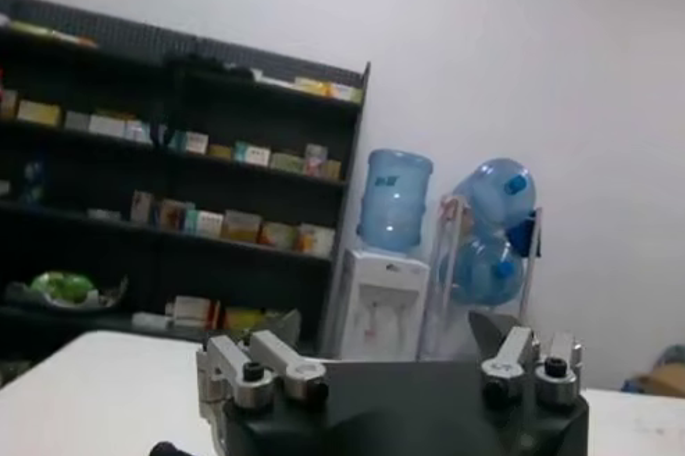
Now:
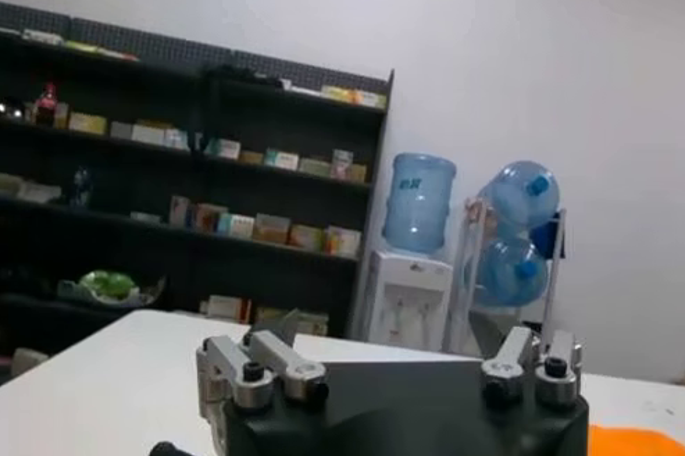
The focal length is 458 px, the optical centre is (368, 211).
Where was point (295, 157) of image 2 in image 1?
[266, 152]
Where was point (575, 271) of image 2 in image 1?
[550, 270]
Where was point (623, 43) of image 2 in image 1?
[598, 41]
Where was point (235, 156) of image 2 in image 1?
[202, 150]
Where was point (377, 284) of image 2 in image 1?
[351, 284]
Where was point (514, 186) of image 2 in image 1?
[492, 184]
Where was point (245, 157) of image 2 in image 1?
[213, 151]
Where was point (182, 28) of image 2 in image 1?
[144, 12]
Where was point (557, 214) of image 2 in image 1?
[534, 213]
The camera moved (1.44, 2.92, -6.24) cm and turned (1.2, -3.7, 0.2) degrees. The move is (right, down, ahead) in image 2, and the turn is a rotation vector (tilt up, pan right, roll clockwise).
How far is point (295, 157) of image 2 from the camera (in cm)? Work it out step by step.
In image 1: (266, 152)
Lens distortion: small
Without the rotation = (266, 152) rotated by (-1.2, 3.7, -0.2) degrees = (297, 163)
Disparity in y = 163 - 157 = 6 px, too small to triangulate
Estimated depth ≈ 198.7 cm
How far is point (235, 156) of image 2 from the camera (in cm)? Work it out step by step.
In image 1: (202, 150)
Lens distortion: small
Without the rotation = (202, 150) rotated by (-1.2, 3.7, -0.2) degrees = (235, 161)
Disparity in y = 161 - 156 = 5 px, too small to triangulate
Estimated depth ≈ 193.8 cm
